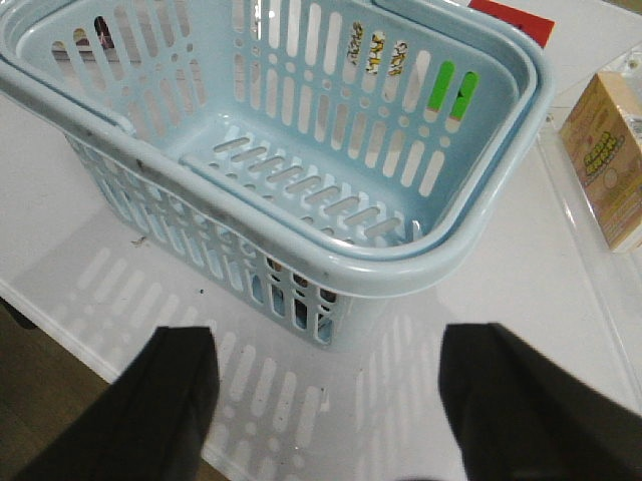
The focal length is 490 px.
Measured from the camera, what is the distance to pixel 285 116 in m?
0.486

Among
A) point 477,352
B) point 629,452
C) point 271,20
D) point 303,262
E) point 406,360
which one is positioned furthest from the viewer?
point 271,20

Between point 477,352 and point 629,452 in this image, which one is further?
point 477,352

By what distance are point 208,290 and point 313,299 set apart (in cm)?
13.9

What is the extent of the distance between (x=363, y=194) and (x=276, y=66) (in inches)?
5.59

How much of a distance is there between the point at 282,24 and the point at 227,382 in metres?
0.289

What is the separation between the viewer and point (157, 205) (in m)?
0.345

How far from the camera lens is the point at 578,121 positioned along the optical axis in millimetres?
504

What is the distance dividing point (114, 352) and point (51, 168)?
0.202 meters

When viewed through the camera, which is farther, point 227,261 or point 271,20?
point 271,20

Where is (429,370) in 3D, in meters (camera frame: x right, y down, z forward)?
(0.087, 0.110, 0.387)

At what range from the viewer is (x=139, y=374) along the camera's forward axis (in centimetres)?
9.5

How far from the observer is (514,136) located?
0.272 m

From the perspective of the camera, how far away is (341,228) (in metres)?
0.446

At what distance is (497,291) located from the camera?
0.432 metres

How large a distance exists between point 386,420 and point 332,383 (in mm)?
47

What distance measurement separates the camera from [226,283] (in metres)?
0.392

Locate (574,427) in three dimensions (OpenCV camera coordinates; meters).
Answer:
(0.038, 0.030, 0.074)

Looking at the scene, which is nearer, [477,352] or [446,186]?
[477,352]

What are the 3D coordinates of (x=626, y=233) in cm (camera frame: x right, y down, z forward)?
(26.9, 0.5, 43.5)

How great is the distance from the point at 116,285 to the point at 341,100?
9.63 inches

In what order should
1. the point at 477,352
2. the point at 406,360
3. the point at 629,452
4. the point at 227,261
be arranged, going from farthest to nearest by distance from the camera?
the point at 406,360, the point at 227,261, the point at 477,352, the point at 629,452

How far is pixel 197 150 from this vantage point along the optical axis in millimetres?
487
